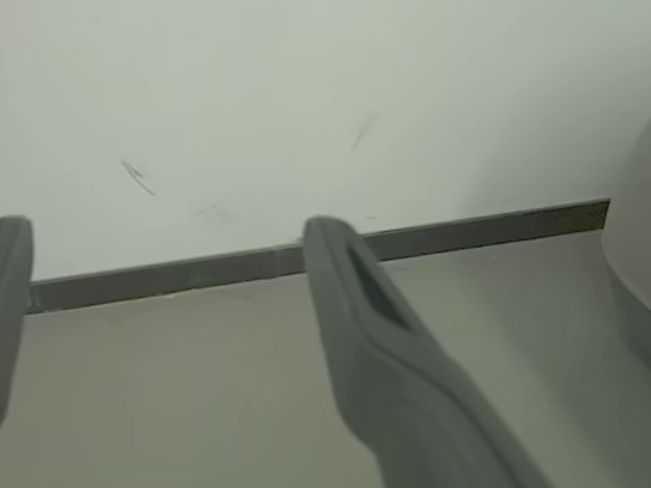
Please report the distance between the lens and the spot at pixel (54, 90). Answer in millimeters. 688 millimeters
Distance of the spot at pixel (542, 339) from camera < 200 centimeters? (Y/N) Y
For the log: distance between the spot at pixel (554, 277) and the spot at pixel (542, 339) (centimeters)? 11.6 centimeters
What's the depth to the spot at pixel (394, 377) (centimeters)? 7.9 centimeters
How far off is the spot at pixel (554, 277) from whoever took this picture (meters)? 0.939 meters
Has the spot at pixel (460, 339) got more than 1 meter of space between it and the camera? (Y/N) N
